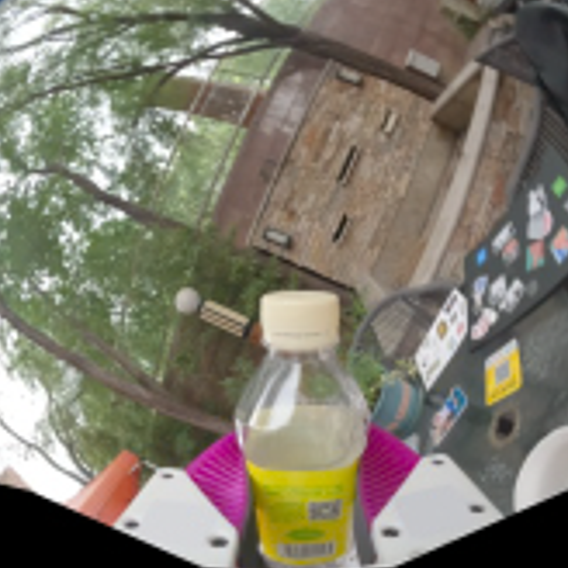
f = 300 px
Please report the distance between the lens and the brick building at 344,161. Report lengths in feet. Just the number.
10.1
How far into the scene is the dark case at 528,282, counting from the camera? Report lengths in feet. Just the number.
1.2
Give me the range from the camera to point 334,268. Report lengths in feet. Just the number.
10.8
